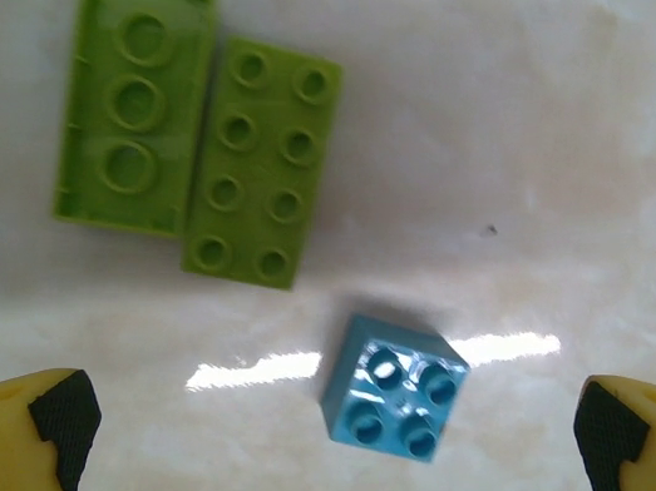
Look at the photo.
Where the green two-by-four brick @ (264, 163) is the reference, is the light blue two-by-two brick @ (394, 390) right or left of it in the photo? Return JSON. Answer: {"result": "right"}
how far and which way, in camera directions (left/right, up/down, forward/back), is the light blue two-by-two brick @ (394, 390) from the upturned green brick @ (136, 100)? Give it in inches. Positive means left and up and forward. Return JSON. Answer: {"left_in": -2.6, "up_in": -3.0, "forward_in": 0.4}
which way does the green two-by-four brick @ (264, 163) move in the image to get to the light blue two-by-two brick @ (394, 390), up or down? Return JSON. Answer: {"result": "down"}
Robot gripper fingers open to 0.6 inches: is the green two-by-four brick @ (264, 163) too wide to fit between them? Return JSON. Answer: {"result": true}
